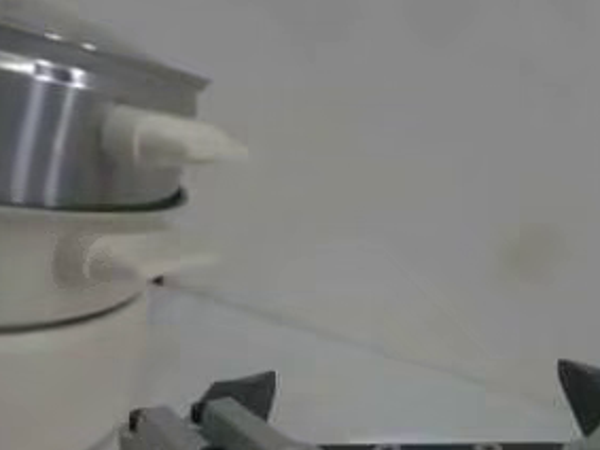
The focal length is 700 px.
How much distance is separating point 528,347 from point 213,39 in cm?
44.2

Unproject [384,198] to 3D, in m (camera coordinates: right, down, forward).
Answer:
(0.084, -0.026, 0.683)

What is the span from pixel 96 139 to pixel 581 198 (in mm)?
472

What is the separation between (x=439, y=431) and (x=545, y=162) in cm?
27.1

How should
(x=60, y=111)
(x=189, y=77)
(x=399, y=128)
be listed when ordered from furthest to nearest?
(x=399, y=128) → (x=189, y=77) → (x=60, y=111)

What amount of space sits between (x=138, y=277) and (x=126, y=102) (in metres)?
0.081

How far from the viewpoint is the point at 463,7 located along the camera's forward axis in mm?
645

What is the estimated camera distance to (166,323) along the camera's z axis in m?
0.645

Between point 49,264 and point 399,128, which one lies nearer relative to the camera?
point 49,264

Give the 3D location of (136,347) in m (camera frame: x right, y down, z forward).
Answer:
(-0.096, 0.072, 0.432)

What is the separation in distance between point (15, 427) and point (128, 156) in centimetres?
14.0

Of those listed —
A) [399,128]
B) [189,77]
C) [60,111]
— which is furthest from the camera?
[399,128]

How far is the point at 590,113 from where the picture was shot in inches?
24.59

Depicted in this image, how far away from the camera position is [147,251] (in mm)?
349

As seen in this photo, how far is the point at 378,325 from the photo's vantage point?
69.8cm

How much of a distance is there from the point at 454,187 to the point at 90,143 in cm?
41.7

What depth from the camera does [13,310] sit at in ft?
1.080

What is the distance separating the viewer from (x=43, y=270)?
1.083 feet

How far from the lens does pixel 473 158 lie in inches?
25.86

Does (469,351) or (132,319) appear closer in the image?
(132,319)

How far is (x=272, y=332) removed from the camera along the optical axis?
68.5 centimetres

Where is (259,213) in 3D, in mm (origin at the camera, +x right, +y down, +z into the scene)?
(-39, -12, 718)

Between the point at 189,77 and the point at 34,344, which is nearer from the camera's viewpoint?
the point at 34,344
